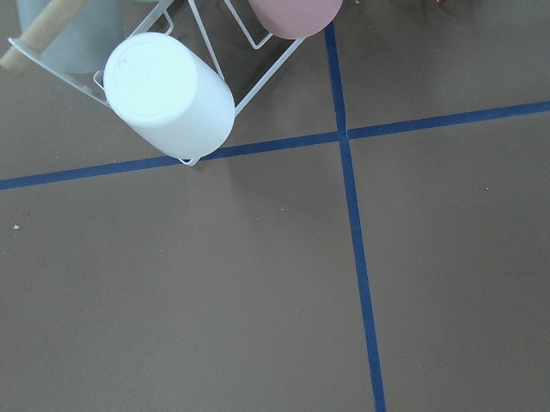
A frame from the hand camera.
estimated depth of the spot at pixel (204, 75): 25.0 cm
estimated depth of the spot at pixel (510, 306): 37.0 cm
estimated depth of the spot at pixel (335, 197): 38.6 cm
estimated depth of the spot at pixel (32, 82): 41.5 cm
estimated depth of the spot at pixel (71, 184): 40.9 cm
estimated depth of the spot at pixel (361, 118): 38.5 cm
